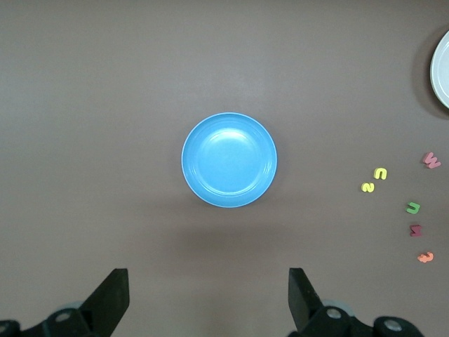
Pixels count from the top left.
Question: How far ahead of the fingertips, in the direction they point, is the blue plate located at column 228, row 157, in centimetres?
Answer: 42.2

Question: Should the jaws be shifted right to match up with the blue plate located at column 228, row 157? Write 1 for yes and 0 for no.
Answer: 1

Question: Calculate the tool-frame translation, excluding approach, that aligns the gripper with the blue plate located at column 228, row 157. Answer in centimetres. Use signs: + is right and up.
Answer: 1.3, 5.5

